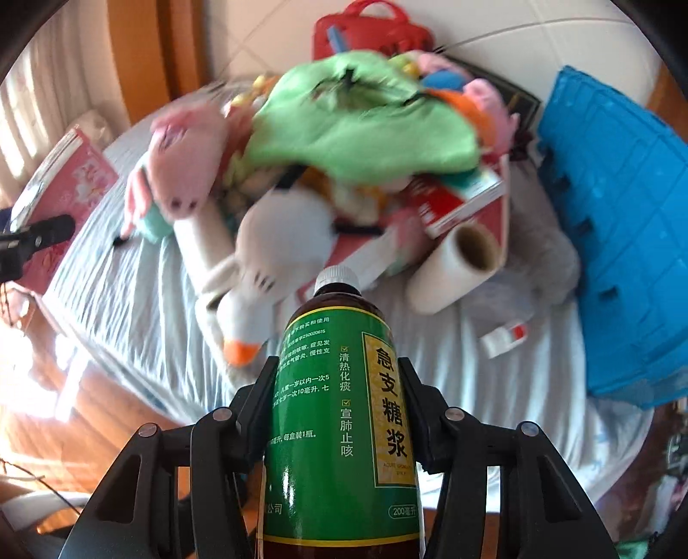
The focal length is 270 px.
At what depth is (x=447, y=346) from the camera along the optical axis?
255 millimetres

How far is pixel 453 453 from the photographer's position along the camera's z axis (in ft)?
0.194

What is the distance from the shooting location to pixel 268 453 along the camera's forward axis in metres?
0.068

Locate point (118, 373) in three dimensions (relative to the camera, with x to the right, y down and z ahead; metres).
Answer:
(-0.276, 0.100, 0.232)

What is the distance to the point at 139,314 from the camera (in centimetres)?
23.0

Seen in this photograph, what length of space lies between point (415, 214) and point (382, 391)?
0.561ft

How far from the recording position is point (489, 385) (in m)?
0.239

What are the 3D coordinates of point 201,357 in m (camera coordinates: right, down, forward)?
(-0.130, 0.060, 0.219)

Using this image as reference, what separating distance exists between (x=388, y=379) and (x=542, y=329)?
1.053 feet

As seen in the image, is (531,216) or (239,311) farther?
(531,216)

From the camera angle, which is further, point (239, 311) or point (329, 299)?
point (239, 311)

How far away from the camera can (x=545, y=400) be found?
0.764 feet

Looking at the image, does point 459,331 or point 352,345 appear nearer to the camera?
point 352,345

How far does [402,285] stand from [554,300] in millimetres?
226

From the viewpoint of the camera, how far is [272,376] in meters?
0.097

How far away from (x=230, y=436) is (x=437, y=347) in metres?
0.229

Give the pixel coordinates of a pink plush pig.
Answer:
[190, 158]

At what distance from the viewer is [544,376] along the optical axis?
249 mm

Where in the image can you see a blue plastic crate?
[619,240]
